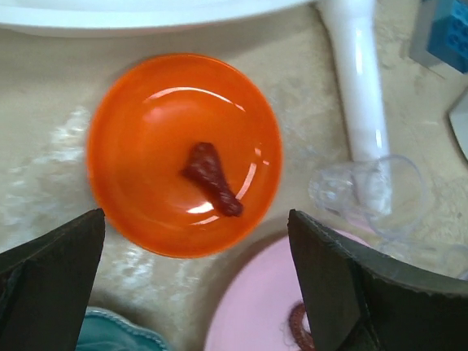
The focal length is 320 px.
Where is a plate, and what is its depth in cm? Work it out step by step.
Position in the image: (184, 154)
Opposite edges: (185, 54), (185, 257)
Apparent size = 257 - 54 = 203 px
Physical size: about 14.9 cm
Distance = focal length * physical size / apparent size = 320 * 14.9 / 203 = 23.5 cm
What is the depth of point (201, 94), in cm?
24.6
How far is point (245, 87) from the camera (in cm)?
25.1
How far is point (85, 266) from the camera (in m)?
0.124
